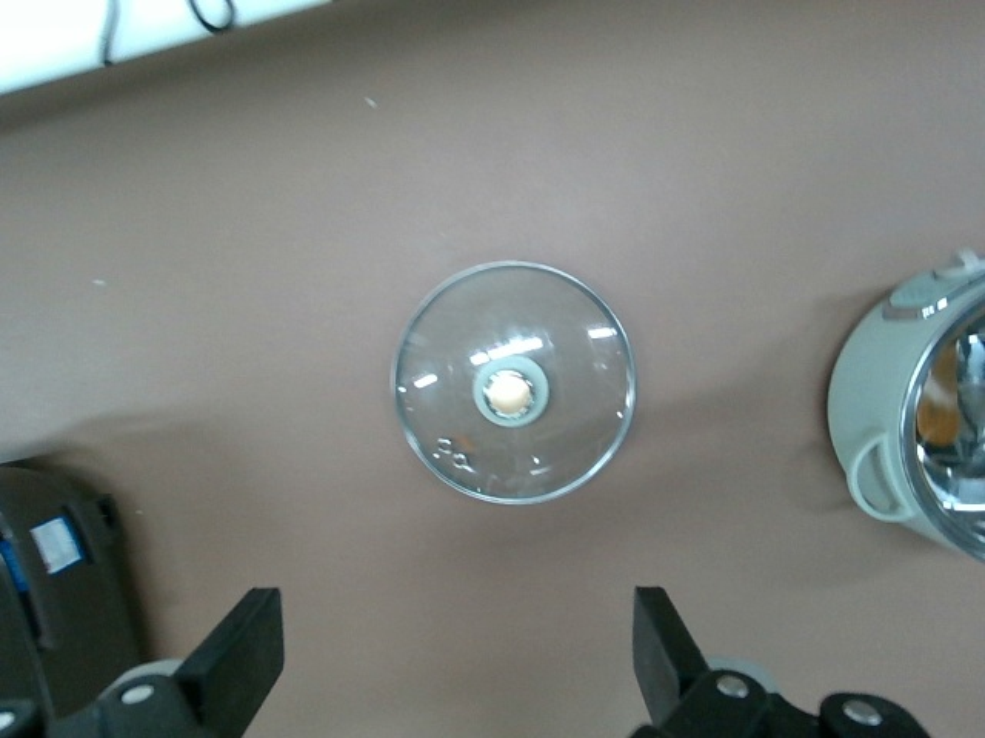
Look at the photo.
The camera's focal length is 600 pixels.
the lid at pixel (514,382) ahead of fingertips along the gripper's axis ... 0.405 m.
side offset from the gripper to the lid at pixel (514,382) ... Right by 0.026 m.
